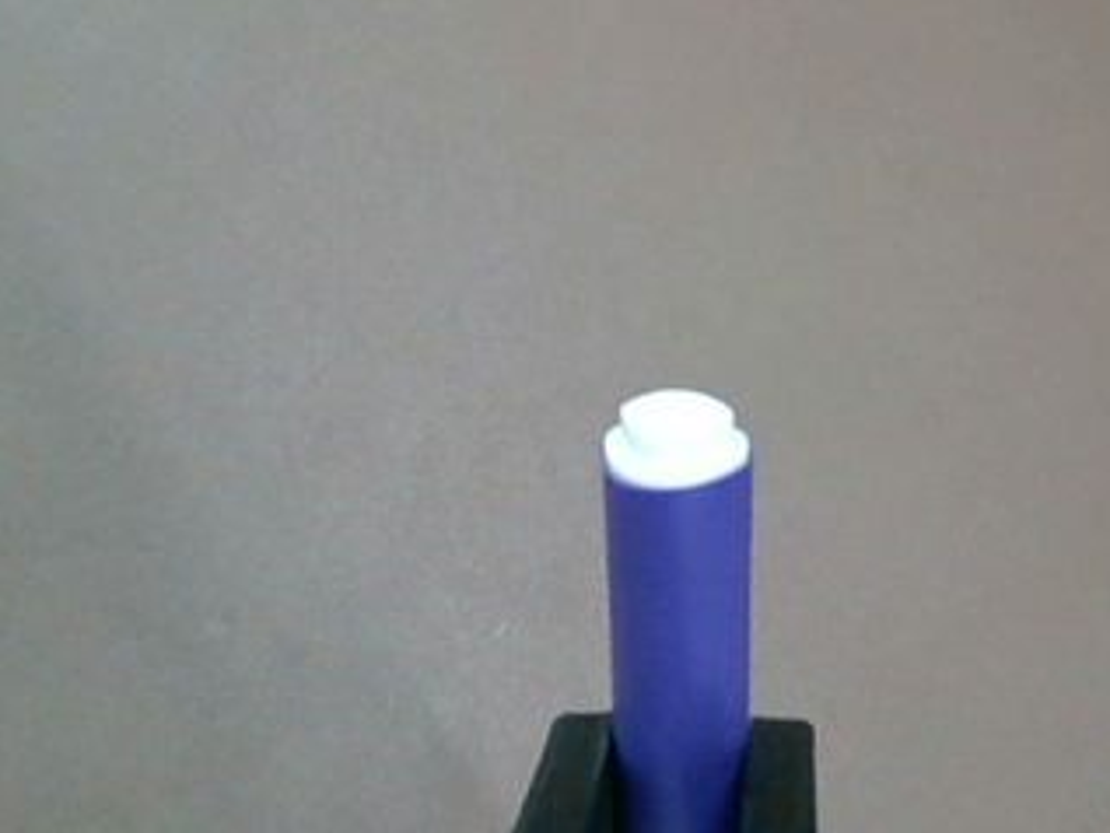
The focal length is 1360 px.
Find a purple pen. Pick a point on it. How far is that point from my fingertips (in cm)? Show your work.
Where the fingertips would meet: pixel (678, 804), depth ≈ 16.4 cm
Purple pen: pixel (677, 460), depth ≈ 14.5 cm
Ahead = object depth - fingertip depth = 14.5 - 16.4 = -1.9 cm
Right of the fingertips ≈ 0.1 cm
Down from the fingertips ≈ -4.4 cm
Total distance = √(ahead² + right² + down²) = √((-1.9)² + 0.1² + (-4.4)²) = 4.8 cm
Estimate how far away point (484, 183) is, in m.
0.337
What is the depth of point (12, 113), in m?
0.315
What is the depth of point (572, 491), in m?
0.306
